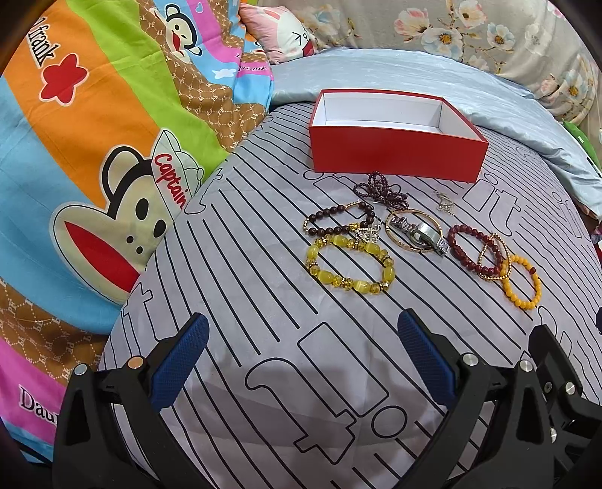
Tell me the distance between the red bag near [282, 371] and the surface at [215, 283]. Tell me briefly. I'd need a view that shows the red bag, and this one doesn't.
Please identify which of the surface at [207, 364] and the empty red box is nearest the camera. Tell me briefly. The surface at [207, 364].
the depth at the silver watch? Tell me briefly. The camera is 200 mm from the silver watch.
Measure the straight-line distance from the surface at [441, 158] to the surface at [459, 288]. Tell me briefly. Straight line: 158 mm.
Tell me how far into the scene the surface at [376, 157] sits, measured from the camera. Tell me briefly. Depth: 252 mm.
